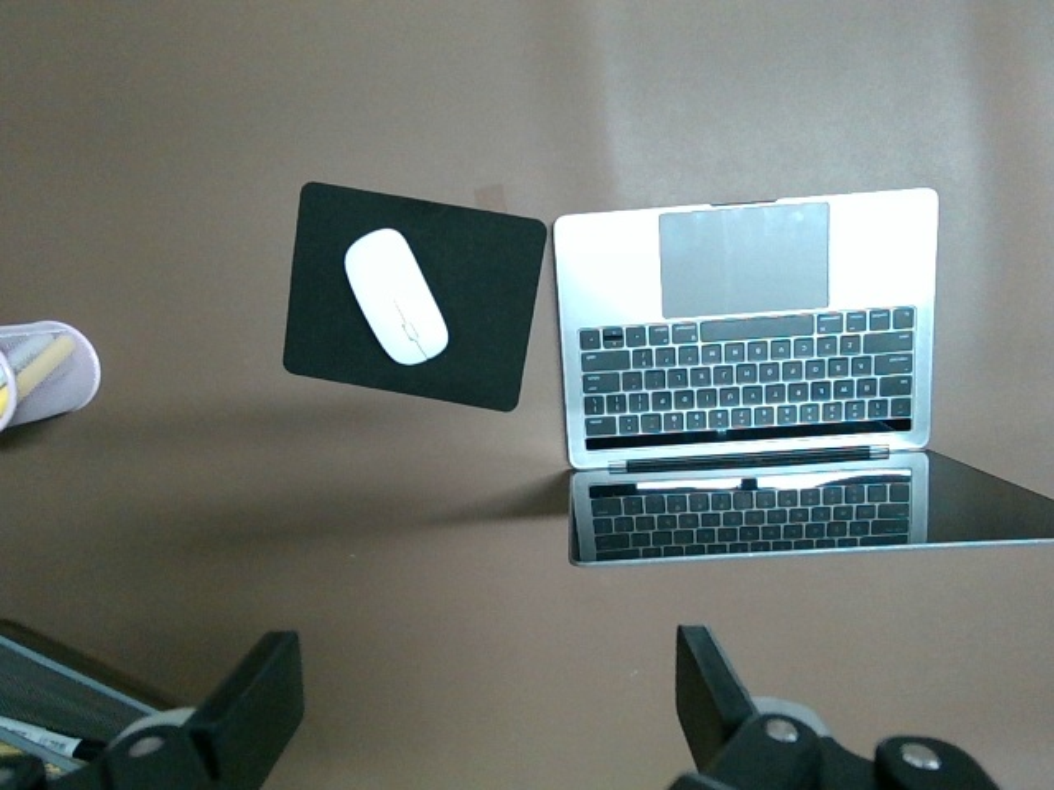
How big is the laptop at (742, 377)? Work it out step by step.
Real size ≈ 30.2 cm
Edge pixels: (565, 390), (931, 365)
Size in the image = √((931 - 565)² + (390 - 365)²) = 367 px
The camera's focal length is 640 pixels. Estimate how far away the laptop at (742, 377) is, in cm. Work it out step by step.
Distance from the camera = focal length × real size / size in the image = 640 × 30.2 / 367 = 52.7 cm
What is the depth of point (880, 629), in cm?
56.6
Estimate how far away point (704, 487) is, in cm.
47.5
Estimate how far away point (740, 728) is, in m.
0.110
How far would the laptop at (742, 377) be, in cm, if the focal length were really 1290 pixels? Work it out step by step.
Distance from the camera = focal length × real size / size in the image = 1290 × 30.2 / 367 = 106.2 cm
